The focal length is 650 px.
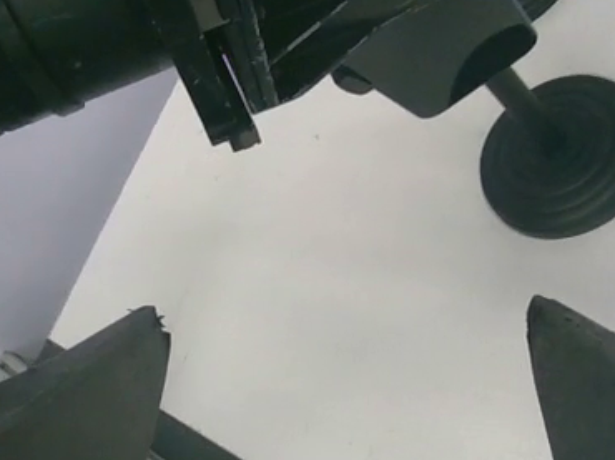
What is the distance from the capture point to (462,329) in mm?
399

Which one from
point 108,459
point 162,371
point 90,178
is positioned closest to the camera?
point 108,459

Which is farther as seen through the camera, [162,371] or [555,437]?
[162,371]

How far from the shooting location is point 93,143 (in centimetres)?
84.2

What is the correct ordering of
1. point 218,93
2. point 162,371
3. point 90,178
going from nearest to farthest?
point 162,371
point 218,93
point 90,178

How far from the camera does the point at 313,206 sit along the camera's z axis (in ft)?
1.768

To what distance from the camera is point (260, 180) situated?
1.973ft

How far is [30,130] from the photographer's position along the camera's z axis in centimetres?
79.0

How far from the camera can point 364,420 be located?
1.366 ft

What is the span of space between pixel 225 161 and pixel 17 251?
317mm

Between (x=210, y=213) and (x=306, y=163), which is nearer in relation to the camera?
(x=306, y=163)

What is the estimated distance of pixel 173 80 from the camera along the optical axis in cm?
89.0

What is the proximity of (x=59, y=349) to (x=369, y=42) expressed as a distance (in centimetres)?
56.7

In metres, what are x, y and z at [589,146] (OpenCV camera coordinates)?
(0.169, -0.050, 0.377)

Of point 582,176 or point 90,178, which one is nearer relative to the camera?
point 582,176

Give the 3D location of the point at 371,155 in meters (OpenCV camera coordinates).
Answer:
(0.052, -0.060, 0.520)

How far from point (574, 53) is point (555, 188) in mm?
115

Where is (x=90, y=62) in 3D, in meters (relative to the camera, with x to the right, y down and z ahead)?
(-0.060, -0.046, 0.184)

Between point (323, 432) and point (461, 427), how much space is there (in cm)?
10.3

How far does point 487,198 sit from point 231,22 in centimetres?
26.7

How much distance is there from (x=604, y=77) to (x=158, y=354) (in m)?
0.361

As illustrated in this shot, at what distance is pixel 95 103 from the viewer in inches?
33.00

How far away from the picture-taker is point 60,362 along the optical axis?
110mm
